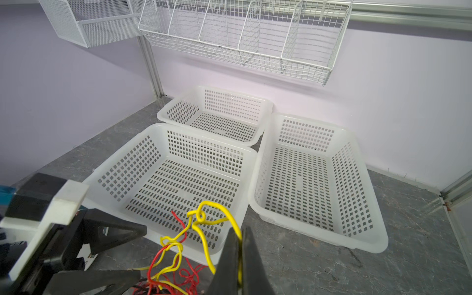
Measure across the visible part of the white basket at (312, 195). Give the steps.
Actual size ≈ 26.2 cm
Opposite edges: (255, 165), (374, 194)
Apparent size = √((374 − 255)² + (194 − 165)²) = 122 px
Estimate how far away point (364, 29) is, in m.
0.403
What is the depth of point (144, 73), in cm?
78.4
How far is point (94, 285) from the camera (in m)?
0.178
